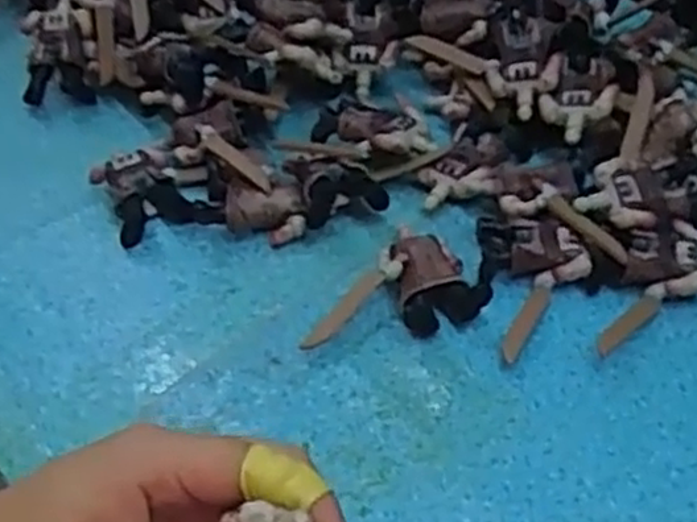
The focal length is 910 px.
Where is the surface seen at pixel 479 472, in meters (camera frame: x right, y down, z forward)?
(0.049, 0.079, 0.335)

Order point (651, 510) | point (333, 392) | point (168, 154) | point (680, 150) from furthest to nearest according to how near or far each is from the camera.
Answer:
point (168, 154)
point (680, 150)
point (333, 392)
point (651, 510)

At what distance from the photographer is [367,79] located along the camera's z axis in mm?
481

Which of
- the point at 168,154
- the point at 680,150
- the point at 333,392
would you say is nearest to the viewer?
the point at 333,392

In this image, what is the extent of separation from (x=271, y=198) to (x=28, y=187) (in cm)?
12.9

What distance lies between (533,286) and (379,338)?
0.070m

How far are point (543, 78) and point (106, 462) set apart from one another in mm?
272

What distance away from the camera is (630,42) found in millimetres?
475

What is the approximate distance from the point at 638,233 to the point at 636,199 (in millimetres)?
16

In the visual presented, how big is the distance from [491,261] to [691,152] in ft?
0.350

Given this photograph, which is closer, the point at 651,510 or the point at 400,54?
the point at 651,510

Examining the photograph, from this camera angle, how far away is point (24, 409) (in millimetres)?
372

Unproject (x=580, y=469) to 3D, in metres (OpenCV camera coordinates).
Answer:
(0.087, 0.078, 0.332)

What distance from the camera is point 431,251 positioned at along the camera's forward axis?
393 mm

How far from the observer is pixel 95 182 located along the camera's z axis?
444mm

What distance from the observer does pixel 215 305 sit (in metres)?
0.403

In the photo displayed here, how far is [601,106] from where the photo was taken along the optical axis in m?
0.418

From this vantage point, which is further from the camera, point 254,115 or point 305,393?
point 254,115

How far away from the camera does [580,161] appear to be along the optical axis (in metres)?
0.431

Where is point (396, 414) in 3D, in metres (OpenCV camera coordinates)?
(0.019, 0.061, 0.357)

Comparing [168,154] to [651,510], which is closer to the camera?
[651,510]

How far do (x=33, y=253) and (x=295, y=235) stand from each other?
12.2cm

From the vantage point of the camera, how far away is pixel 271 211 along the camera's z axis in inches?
16.50
